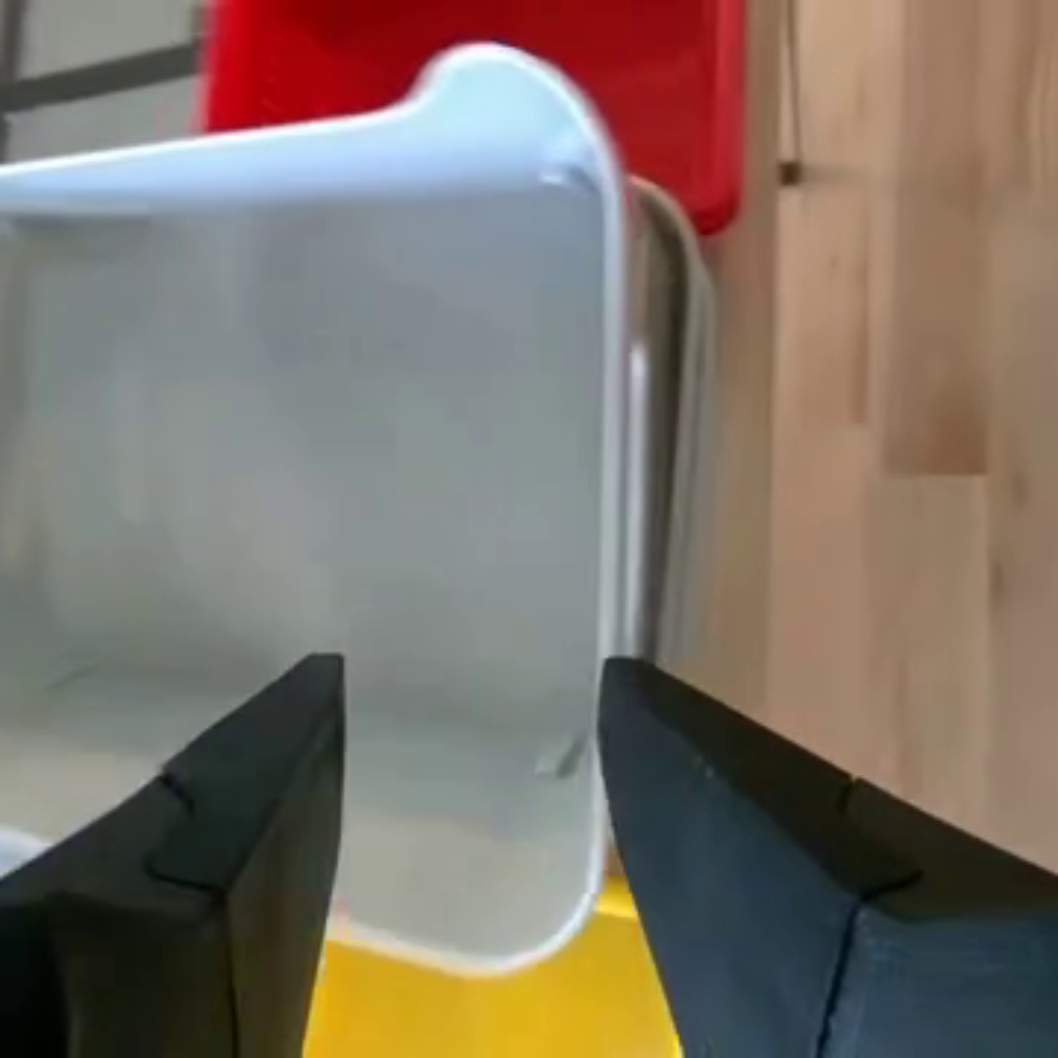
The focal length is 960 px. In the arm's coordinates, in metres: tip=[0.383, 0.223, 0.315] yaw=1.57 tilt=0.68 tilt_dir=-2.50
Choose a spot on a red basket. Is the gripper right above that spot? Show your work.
Red basket: pixel (310, 57)
Going straight down, the gripper lands at: (774, 709)
Gap right in the image ≈ -0.112 m
Gap up in the image ≈ 0.216 m
Image right, in the arm's axes = (cos(yaw), sin(yaw)) = (cos(1.57), sin(1.57)) = (0.001, 1.000)
Image up, in the arm's axes = (-sin(yaw), cos(yaw)) = (-1.000, 0.001)
Move = gap right × image right + gap up × image up = -0.112 × (0.001, 1.000) + 0.216 × (-1.000, 0.001) = (-0.216, -0.112) m
Goal = tip + move = (0.383, 0.223) + (-0.216, -0.112) = (0.167, 0.111) m
Distance to move = √((-0.216)² + (-0.112)²) = 0.243 m
Lined up (within 0.02 m)? 0.243 ≥ 0.02, so no
